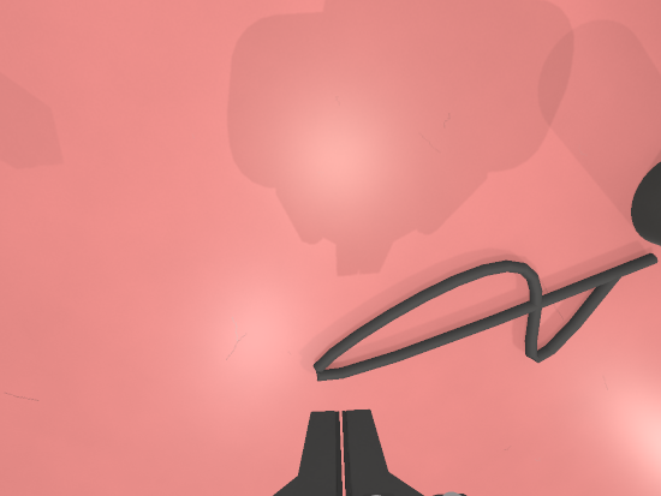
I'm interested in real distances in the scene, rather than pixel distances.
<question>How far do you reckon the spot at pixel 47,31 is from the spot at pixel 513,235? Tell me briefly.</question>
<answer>Roughly 178 millimeters.</answer>
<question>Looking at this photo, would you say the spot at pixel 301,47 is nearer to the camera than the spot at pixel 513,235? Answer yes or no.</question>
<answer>Yes</answer>
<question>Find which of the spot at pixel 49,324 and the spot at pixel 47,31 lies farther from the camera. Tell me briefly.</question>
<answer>The spot at pixel 49,324 is farther.</answer>
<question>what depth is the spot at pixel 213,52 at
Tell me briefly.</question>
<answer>I'd say 128 millimeters.</answer>
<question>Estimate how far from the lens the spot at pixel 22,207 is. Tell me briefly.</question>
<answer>Roughly 140 millimeters from the viewpoint.</answer>
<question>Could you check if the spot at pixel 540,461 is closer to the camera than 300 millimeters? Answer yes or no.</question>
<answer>Yes</answer>
